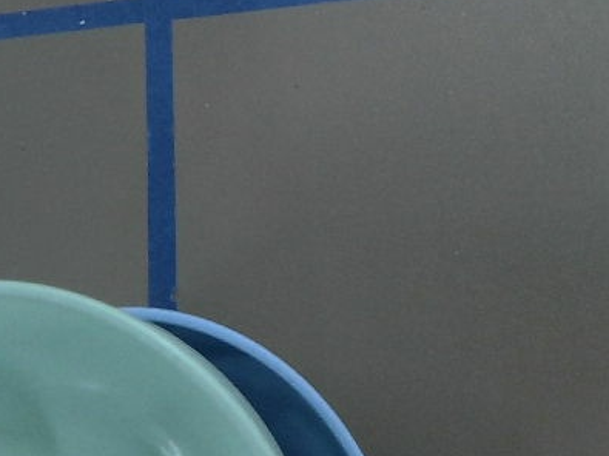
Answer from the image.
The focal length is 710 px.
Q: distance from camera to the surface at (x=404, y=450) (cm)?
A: 23 centimeters.
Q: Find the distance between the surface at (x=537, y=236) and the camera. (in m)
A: 0.23 meters.
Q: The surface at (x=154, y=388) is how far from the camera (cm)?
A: 19 centimeters.
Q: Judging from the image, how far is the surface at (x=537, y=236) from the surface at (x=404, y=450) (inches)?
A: 3 inches.
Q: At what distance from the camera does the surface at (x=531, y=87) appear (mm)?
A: 235 millimeters.
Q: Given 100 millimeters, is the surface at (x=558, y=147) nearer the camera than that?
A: No.
